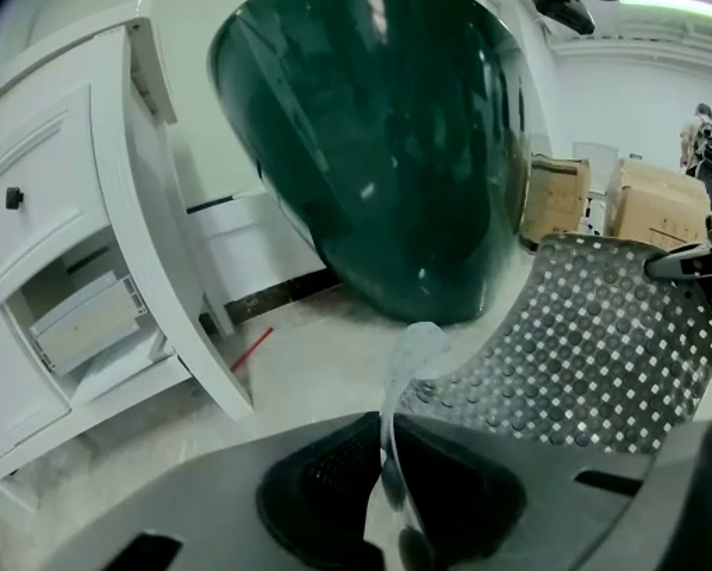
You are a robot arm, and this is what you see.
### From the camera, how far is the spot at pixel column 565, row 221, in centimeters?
Roughly 79.2 cm.

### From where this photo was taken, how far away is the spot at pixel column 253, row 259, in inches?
Roughly 29.9 in.

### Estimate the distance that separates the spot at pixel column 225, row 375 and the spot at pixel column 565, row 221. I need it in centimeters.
Roughly 150.1 cm.

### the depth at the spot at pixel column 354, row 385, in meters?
Roughly 0.440 m.

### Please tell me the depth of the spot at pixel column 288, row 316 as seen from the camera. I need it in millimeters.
Roughly 766 mm.

